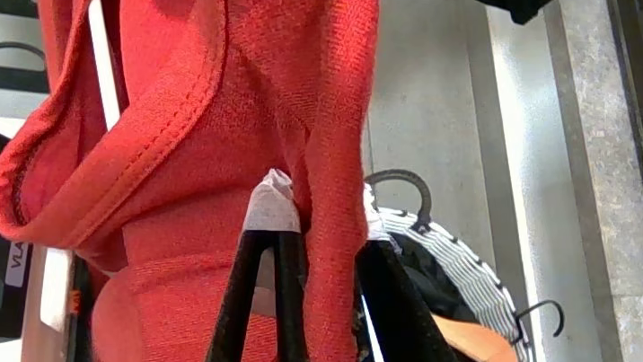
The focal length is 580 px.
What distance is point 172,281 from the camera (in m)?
0.162

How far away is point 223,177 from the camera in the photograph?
157mm

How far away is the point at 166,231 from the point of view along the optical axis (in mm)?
165

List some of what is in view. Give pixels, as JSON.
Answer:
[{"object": "round woven basket", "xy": [476, 278]}]

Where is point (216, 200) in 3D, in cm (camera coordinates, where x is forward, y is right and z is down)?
(16.2, -3.0, 0.6)

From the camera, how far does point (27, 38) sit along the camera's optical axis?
0.587m

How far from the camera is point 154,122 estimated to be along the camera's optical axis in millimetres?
142

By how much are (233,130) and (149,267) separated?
51mm

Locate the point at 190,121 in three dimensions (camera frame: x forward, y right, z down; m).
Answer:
(0.143, -0.033, -0.015)

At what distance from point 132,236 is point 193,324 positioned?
0.112ft

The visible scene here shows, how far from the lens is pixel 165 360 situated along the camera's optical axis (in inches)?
6.19

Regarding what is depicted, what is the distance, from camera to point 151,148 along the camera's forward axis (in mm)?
144

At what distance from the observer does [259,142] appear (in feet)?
0.493
